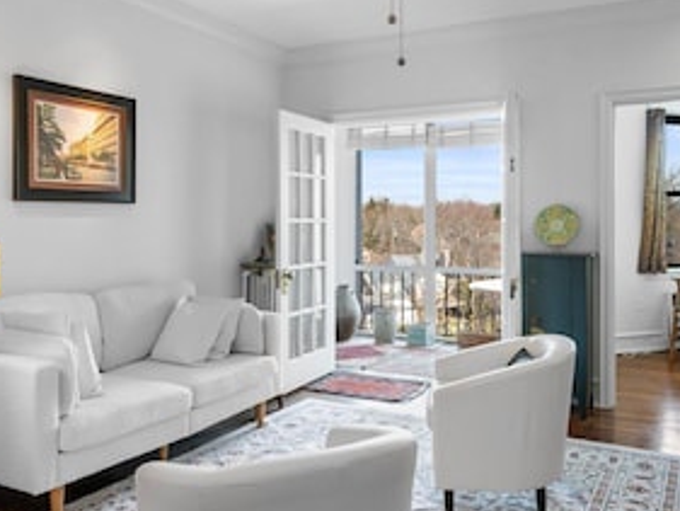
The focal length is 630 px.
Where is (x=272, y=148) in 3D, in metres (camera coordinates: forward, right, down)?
(5.71, -0.58, -0.97)

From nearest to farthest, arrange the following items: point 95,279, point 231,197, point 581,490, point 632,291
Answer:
point 581,490 < point 95,279 < point 231,197 < point 632,291

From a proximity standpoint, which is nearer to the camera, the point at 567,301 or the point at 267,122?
the point at 567,301

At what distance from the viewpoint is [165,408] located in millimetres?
3406

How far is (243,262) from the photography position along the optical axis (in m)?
5.35

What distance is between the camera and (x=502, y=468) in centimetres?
279

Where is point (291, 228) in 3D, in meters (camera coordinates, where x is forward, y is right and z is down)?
(5.03, -0.35, -0.22)

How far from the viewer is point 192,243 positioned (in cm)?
489

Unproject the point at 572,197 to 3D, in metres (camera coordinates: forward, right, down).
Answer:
(4.64, 1.78, -0.45)

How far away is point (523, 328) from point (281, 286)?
1.84 metres

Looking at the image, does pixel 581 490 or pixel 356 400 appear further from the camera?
pixel 356 400

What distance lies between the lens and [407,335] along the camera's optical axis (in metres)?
7.05

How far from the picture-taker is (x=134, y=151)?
14.3 feet

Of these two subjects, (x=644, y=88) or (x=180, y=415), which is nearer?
(x=180, y=415)

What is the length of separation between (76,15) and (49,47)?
30 cm

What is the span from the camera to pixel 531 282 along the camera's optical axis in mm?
4602

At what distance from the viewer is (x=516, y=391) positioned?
107 inches

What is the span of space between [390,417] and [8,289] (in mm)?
2494

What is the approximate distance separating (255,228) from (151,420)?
245cm

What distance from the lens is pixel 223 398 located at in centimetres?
385

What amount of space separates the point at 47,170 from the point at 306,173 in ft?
6.50

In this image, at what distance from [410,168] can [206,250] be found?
327 centimetres

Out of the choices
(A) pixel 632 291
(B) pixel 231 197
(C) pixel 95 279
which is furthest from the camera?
(A) pixel 632 291
